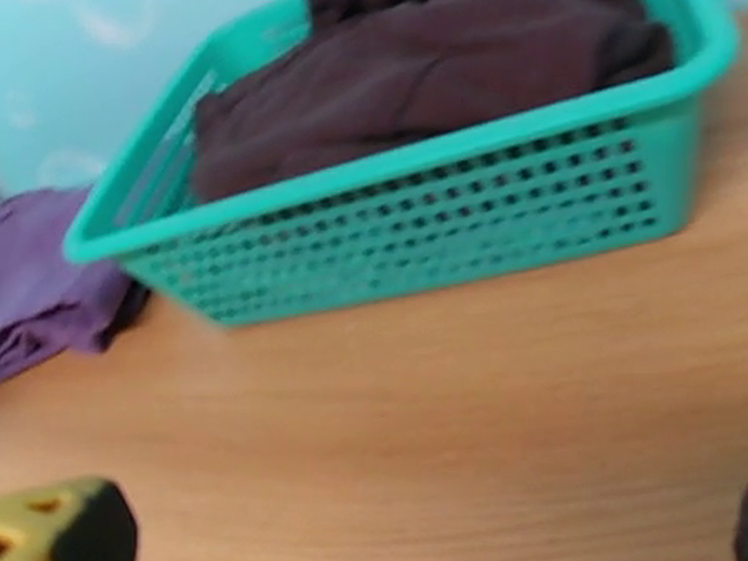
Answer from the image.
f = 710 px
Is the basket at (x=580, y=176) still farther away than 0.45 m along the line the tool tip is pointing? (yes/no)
No
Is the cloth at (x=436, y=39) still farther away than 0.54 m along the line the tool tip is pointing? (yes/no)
No
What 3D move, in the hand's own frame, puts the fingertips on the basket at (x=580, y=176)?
Go 2.2 in right, 1.6 in down and 7.6 in forward.
